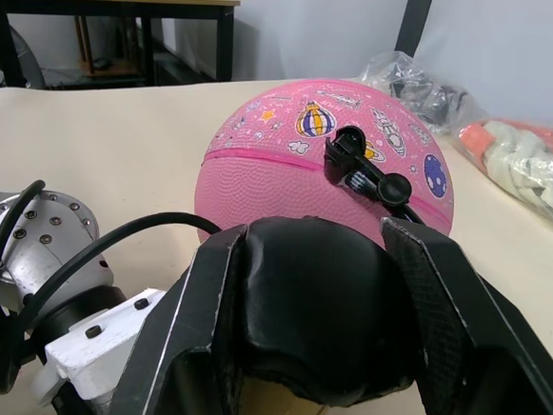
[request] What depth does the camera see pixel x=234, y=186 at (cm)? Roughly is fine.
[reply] ~22cm
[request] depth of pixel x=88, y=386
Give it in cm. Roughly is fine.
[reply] ~13cm
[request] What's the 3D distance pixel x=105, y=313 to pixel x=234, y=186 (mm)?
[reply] ~97mm
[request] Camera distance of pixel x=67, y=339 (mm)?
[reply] ~147mm
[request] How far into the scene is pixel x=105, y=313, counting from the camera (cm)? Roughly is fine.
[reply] ~16cm
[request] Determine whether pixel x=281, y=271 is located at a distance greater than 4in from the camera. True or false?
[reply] False
